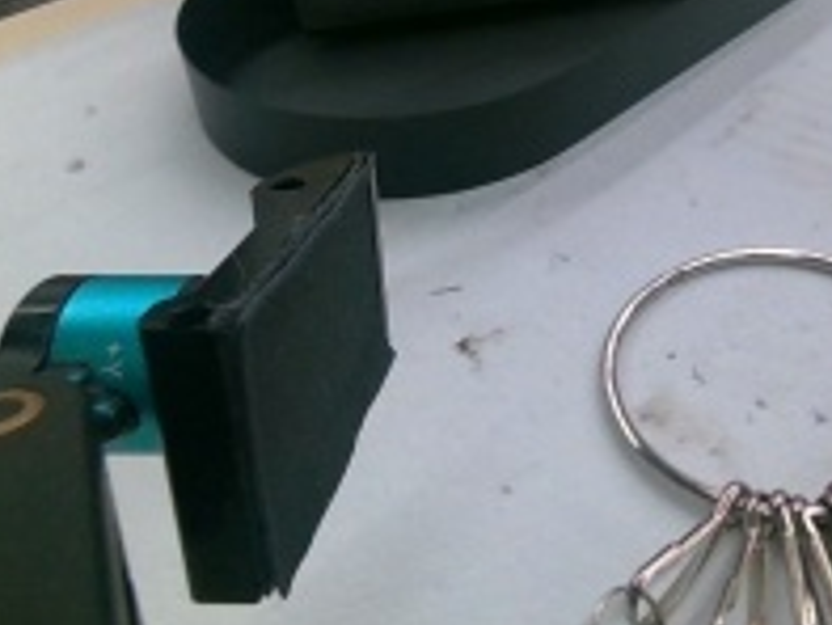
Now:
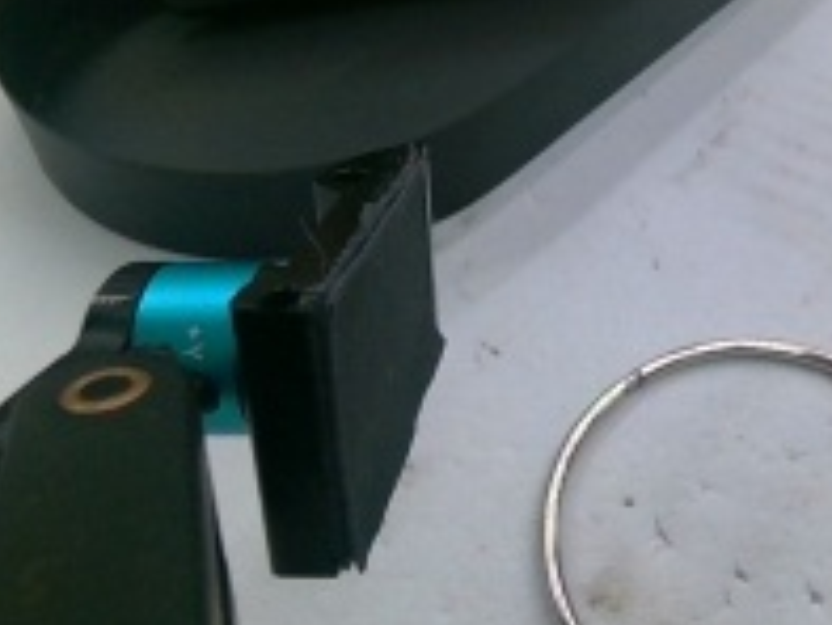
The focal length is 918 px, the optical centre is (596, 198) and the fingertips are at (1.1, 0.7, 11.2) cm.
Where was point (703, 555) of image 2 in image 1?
[730, 390]
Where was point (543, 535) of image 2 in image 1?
[603, 373]
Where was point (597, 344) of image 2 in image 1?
[646, 253]
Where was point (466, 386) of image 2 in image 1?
[542, 281]
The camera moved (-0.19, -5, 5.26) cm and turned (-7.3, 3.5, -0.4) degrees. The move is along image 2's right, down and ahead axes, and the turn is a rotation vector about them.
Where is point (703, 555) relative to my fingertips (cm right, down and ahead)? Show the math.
Match in image 1: (730, 390)
Lens distortion: small
With the camera's turn undone = (730, 390) rotated by (7.3, -3.5, 0.4) degrees = (670, 270)
Parallax in y = 270 - 555 = -285 px
Pixels from centre = 270 - 198 = 72 px
Depth = (focal length × move down - pixels from centre × move ahead) / parallax = (918 × (-5) - 72 × 5.26) / (-285) = (-4590 - 378.72) / (-285) = -4968.72 / (-285) = 17.4 cm
Right of the camera = (x - centre x) × depth / focal length = (703 - 596) × 17.4 / 918 = 2.0 cm
Down from the camera = (y - centre y) × depth / focal length = (555 - 198) × 17.4 / 918 = 6.8 cm
Offset = (right, down, depth) - fingertips = (2.0, 6.8, 17.4) - (1.1, 0.7, 11.2) = (0.9, 6.1, 6.2) cm
Between the fingers? no
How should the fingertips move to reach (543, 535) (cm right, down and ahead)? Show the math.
Match in image 1: (603, 373)
Lens distortion: small
With the camera's turn undone = (603, 373) rotated by (7.3, -3.5, 0.4) degrees = (546, 254)
Parallax in y = 254 - 535 = -281 px
Pixels from centre = 254 - 198 = 56 px
Depth = (focal length × move down - pixels from centre × move ahead) / parallax = (918 × (-5) - 56 × 5.26) / (-281) = (-4590 - 294.56) / (-281) = -4884.56 / (-281) = 17.4 cm
Right of the camera = (x - centre x) × depth / focal length = (543 - 596) × 17.4 / 918 = -1.0 cm
Down from the camera = (y - centre y) × depth / focal length = (535 - 198) × 17.4 / 918 = 6.4 cm
Offset = (right, down, depth) - fingertips = (-1.0, 6.4, 17.4) - (1.1, 0.7, 11.2) = (-2.1, 5.7, 6.2) cm
Between the fingers? no
